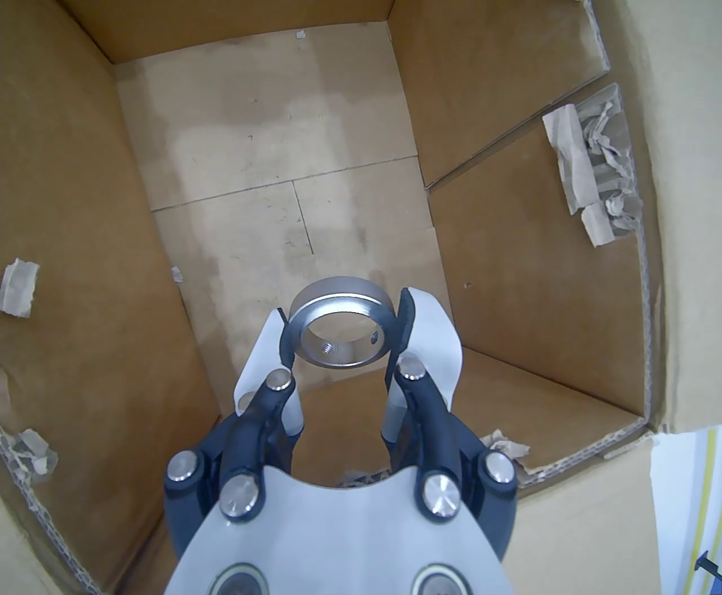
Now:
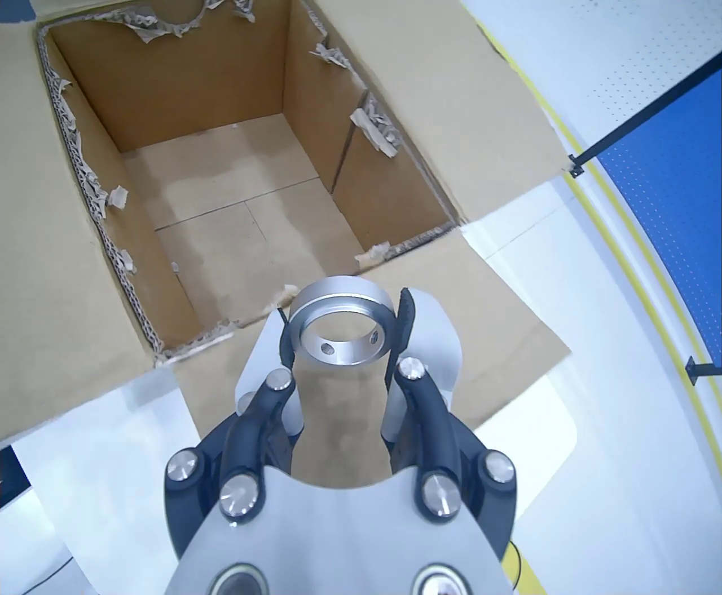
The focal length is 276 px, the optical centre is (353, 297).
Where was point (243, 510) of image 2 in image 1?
on the gripper
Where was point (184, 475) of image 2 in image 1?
on the gripper
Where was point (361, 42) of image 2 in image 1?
out of view
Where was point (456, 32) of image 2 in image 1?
out of view
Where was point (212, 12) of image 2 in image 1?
out of view
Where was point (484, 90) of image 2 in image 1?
out of view
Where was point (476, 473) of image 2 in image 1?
on the gripper
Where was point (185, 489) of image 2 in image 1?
on the gripper
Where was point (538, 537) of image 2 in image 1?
hidden
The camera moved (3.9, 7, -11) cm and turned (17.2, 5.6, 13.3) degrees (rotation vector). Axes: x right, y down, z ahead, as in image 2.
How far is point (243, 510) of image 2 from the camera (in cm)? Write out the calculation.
Match in image 1: it moves with the camera, so can't triangulate
Depth: about 5.4 cm
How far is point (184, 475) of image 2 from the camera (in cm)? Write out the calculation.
Match in image 1: it moves with the camera, so can't triangulate
Depth: about 6.6 cm
